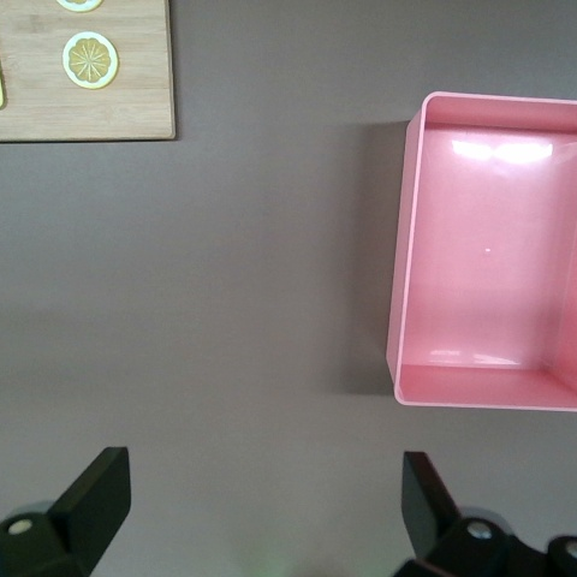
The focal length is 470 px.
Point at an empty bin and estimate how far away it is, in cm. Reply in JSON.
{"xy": [399, 301], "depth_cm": 52.5}
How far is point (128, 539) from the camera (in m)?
0.649
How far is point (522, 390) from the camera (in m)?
0.546
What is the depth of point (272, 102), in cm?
53.7
